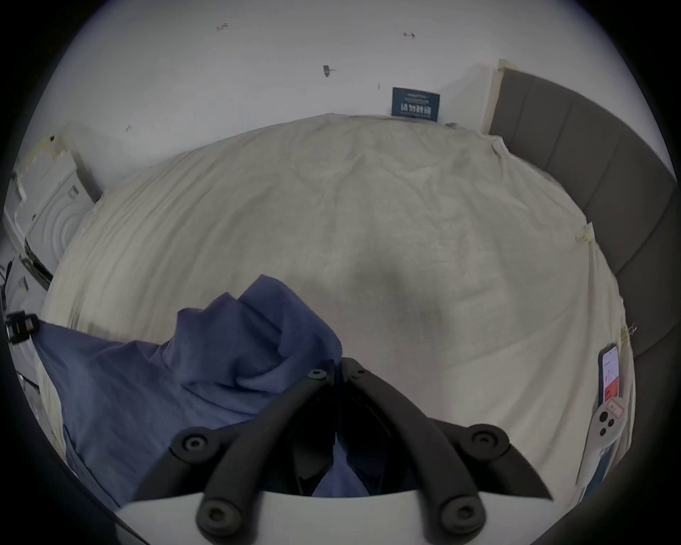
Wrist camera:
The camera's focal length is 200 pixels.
- Would the surface at (241, 185) be farther from the viewpoint than the surface at (416, 357)?
- yes
- How far does the camera sit from the surface at (270, 329)? Roughly is fine.
- 14 cm
- Does the surface at (299, 196) lie farther from the camera than the surface at (462, 253)?
- yes
- Camera-wise, the surface at (399, 272) or the surface at (311, 175), which is closer?
- the surface at (399, 272)
- Can you measure the surface at (241, 185) to the surface at (416, 357)? Roughly is fine.
- 35 cm
